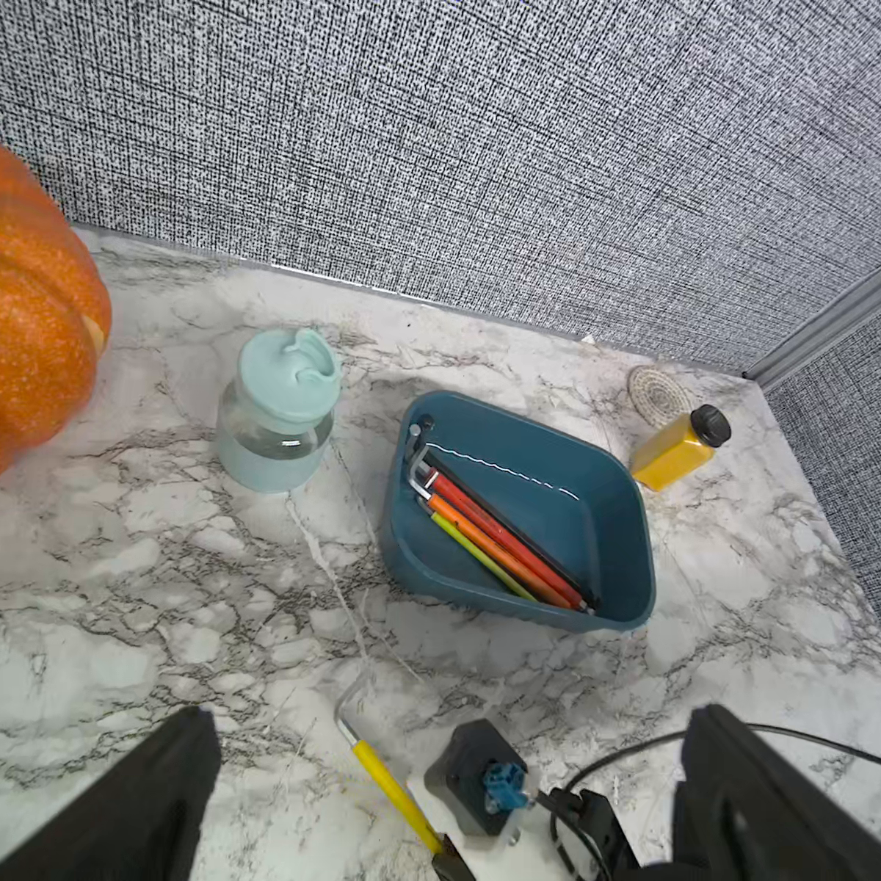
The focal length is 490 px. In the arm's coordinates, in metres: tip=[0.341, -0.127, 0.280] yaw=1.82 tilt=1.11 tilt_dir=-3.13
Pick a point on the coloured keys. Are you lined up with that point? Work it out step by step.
Coloured keys: pixel (501, 534)
Going straight down, the gripper lands at: (256, 776)
Offset right in the picture ≈ 0.175 m
Offset up in the picture ≈ 0.171 m
Picture right, in the arm's axes = (cos(yaw), sin(yaw)) = (cos(1.82), sin(1.82)) = (-0.247, 0.969)
Picture up, in the arm's axes = (-sin(yaw), cos(yaw)) = (-0.969, -0.247)
Move = offset right · picture right + offset up · picture up = 0.175 · (-0.247, 0.969) + 0.171 · (-0.969, -0.247) = (-0.209, 0.127) m
Goal = tip + move = (0.341, -0.127) + (-0.209, 0.127) = (0.132, 0.000) m
Distance to move = √((-0.209)² + 0.127²) = 0.245 m
Lined up (within 0.02 m)? 0.245 ≥ 0.02, so no
